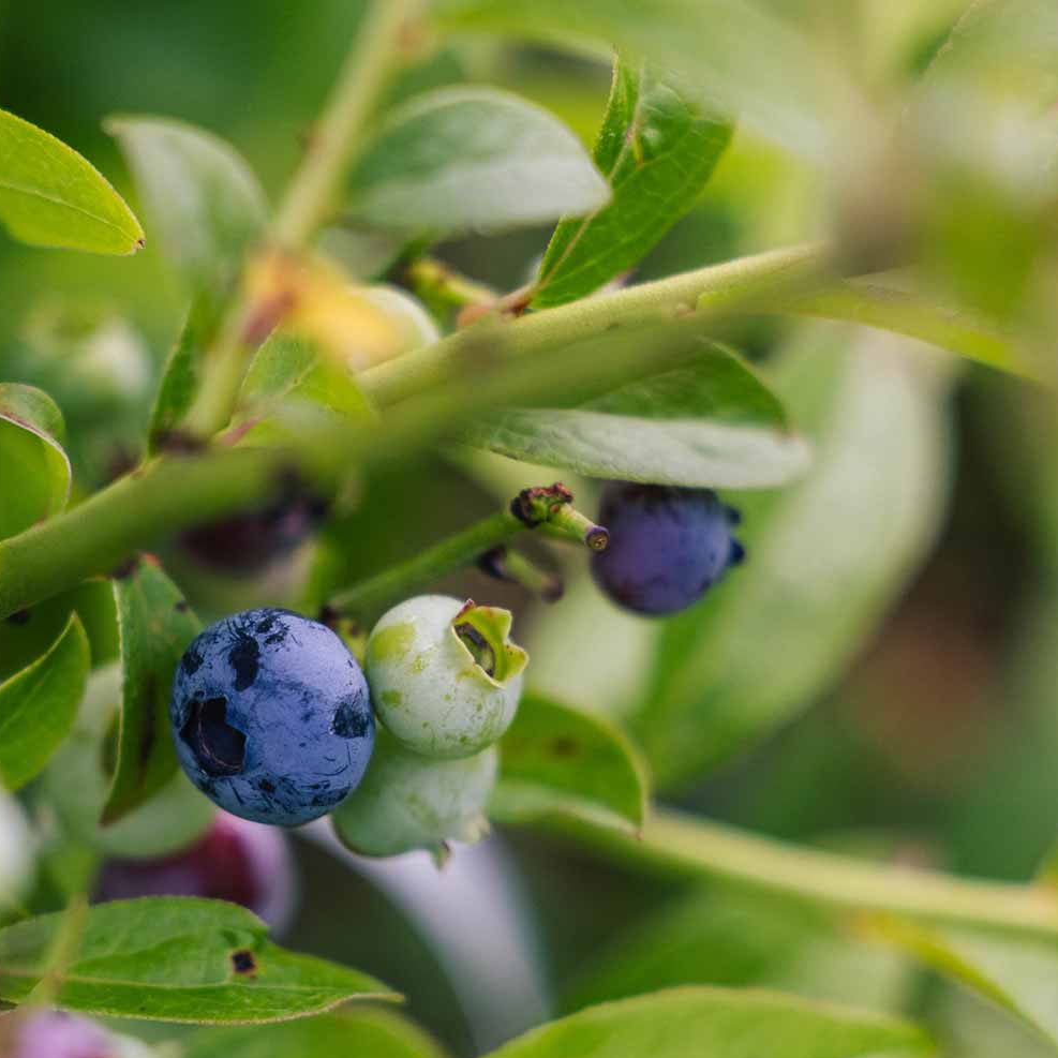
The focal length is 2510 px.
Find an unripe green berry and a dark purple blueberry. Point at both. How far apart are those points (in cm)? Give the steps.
Unripe green berry: at (415, 801), depth: about 14.8 cm
Dark purple blueberry: at (271, 716), depth: about 13.7 cm
Gap in the image plane: about 1.0 cm
Depth gap = 14.8 - 13.7 = 1.1 cm
Total distance = sqrt(gap in the image plane^2 + depth gap^2) = sqrt(1.0^2 + 1.1^2) = 1.5 cm
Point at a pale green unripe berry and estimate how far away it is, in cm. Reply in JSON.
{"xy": [92, 785], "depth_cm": 15.8}
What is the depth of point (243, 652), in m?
0.139
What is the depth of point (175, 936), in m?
0.140
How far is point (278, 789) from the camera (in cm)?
14.0
